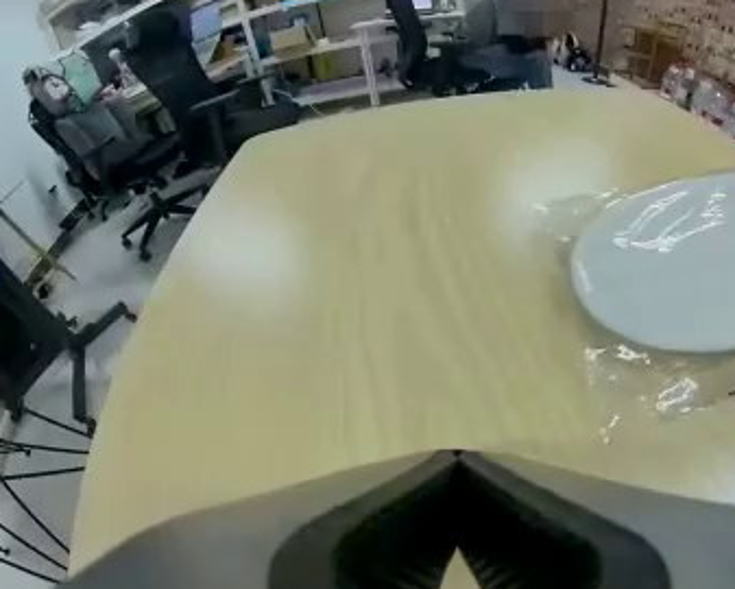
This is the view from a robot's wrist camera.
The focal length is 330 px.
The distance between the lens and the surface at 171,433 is 0.152 m.
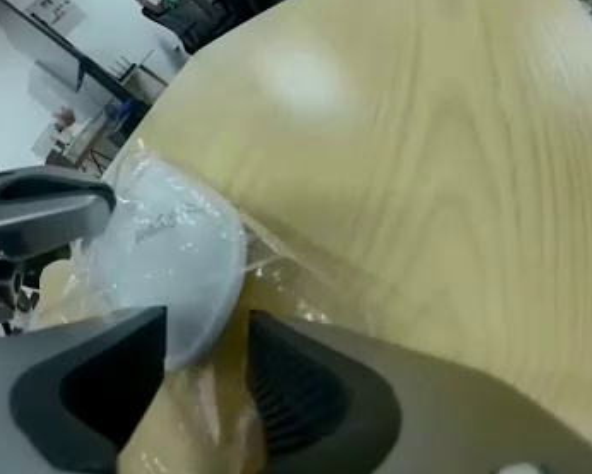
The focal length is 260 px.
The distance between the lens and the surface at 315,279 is 0.120 m.
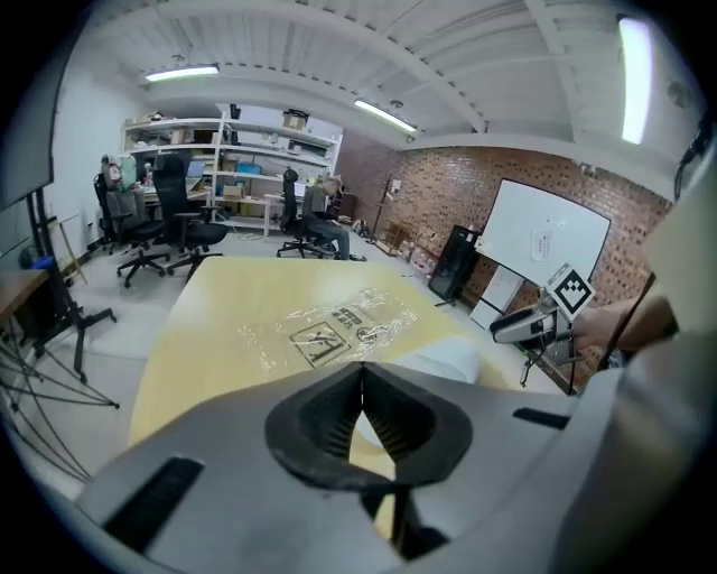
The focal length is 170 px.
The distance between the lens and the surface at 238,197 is 2.121 m.
